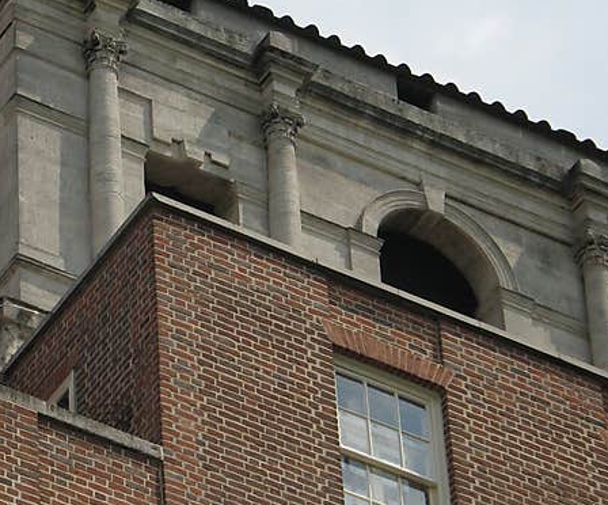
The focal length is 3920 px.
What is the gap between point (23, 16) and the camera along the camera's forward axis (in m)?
56.0

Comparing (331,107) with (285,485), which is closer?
(285,485)

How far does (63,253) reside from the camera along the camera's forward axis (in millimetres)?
53067

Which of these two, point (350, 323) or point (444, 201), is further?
point (444, 201)

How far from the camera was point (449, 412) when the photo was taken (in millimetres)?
41283

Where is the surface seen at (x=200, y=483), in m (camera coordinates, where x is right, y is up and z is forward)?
(-1.03, -2.29, 38.70)

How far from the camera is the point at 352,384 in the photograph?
41198mm

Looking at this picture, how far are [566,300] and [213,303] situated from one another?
1897 centimetres

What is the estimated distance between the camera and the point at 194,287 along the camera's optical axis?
4061 cm

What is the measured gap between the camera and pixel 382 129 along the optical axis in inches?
2306

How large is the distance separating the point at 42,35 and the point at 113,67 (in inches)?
44.7

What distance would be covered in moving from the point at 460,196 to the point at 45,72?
717 cm

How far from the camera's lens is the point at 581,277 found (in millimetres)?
59431

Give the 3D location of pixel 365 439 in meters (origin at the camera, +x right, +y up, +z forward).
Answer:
(0.64, -1.94, 40.72)

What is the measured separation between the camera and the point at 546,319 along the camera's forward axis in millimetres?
58431

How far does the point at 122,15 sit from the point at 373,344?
15933 millimetres

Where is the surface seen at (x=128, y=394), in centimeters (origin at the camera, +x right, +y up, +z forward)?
(-180, -145, 4004)

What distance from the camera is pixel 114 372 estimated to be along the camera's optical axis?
40.6m

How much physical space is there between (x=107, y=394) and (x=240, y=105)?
56.8ft

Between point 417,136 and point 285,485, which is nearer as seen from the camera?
point 285,485

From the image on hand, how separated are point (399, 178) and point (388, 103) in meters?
1.22
